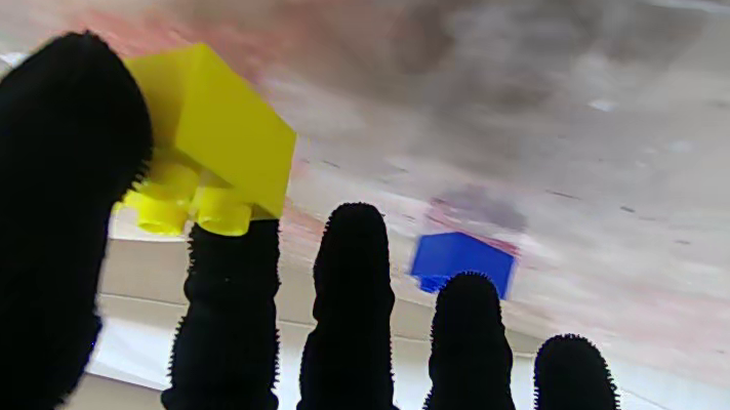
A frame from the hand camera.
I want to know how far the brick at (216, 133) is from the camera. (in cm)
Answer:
I'd estimate 10.2 cm.
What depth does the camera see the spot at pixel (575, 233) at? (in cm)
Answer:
I'd estimate 19.4 cm.
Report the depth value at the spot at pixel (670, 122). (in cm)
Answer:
Looks like 11.8 cm.
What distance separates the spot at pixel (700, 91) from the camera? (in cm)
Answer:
10.6 cm from the camera.
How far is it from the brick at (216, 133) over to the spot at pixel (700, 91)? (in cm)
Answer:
Looks like 8.8 cm.
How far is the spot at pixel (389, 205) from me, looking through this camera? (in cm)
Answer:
It's 22.7 cm away.
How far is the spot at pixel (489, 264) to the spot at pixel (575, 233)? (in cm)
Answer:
5.0 cm
